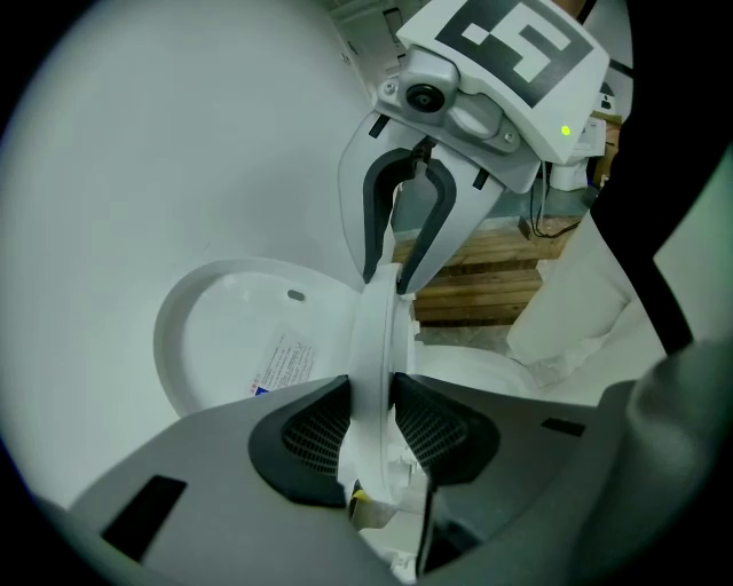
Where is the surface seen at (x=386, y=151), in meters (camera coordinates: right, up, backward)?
(0.010, 0.079, -0.082)

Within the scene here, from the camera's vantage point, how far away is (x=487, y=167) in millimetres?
70

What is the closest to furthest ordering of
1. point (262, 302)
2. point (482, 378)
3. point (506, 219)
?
point (262, 302), point (482, 378), point (506, 219)

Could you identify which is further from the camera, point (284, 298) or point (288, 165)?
point (288, 165)

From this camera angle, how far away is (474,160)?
0.070 m

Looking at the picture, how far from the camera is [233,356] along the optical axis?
23.0 centimetres

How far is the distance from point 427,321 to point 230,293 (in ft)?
3.325

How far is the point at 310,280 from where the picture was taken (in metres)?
0.373

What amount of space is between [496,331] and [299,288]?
106.1 centimetres

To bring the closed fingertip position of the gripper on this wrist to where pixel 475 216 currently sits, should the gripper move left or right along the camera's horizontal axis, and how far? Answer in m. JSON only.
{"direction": "right", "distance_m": 0.053}

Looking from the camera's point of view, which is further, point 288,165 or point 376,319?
point 288,165

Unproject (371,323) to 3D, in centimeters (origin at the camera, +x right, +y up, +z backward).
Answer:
(0.2, -2.0, -10.6)

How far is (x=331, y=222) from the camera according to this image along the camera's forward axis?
585 millimetres

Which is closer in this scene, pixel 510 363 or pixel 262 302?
pixel 262 302

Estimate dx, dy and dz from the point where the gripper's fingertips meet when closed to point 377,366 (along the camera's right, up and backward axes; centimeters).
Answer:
(-0.3, 0.9, 1.5)

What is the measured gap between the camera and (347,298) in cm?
43.2

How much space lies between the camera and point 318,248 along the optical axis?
525 millimetres

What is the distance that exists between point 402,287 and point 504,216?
1431mm

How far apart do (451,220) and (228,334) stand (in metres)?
0.333

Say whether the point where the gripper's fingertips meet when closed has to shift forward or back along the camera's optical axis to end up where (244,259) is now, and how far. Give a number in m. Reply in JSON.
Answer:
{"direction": "forward", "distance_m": 0.149}

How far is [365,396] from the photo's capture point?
90 millimetres

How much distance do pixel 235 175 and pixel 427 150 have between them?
0.429 metres

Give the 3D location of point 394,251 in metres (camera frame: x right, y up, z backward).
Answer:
(0.206, 0.323, -1.380)

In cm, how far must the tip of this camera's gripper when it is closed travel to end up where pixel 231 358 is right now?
26.5

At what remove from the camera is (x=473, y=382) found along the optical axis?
490 mm

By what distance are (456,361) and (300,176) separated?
78.6cm

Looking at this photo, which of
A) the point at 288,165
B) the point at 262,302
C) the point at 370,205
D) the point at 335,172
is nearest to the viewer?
the point at 370,205
